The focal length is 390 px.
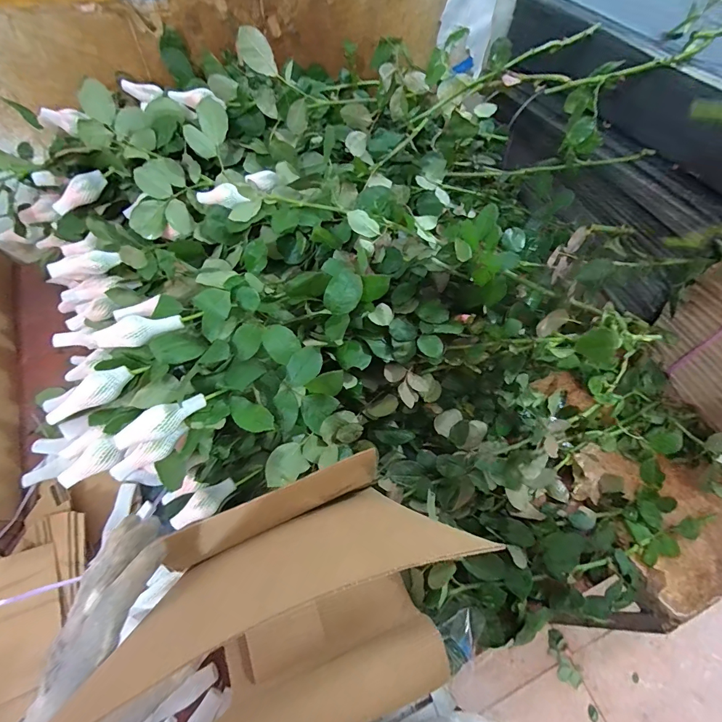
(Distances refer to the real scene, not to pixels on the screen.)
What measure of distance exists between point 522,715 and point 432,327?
129.9cm

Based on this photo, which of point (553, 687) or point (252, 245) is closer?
point (252, 245)

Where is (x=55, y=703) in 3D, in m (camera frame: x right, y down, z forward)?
(-0.199, 0.223, 0.253)

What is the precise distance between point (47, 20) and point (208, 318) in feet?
1.665

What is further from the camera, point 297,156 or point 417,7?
point 417,7

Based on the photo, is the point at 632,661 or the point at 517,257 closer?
the point at 517,257

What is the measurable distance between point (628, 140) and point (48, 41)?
3.038 feet

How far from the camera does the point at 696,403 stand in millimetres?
686

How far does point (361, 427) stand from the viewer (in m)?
0.538

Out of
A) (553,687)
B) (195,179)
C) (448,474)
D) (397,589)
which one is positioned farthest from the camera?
(553,687)

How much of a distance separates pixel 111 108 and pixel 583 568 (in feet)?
3.101

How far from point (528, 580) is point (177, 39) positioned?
3.048 feet

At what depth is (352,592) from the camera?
0.453m

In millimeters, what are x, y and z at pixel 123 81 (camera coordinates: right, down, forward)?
(-381, -449, 623)

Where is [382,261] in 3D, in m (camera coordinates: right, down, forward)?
(0.032, -0.144, 0.561)

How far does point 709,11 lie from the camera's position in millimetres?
607

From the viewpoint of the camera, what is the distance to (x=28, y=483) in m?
0.560

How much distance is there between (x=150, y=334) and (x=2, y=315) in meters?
0.596

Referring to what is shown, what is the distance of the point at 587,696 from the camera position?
1179mm

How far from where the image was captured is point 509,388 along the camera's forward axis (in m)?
0.664

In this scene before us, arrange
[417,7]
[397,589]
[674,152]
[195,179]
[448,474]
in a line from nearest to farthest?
[397,589]
[448,474]
[195,179]
[674,152]
[417,7]

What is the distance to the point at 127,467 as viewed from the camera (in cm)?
41.2

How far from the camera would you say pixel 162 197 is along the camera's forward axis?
1.840 feet
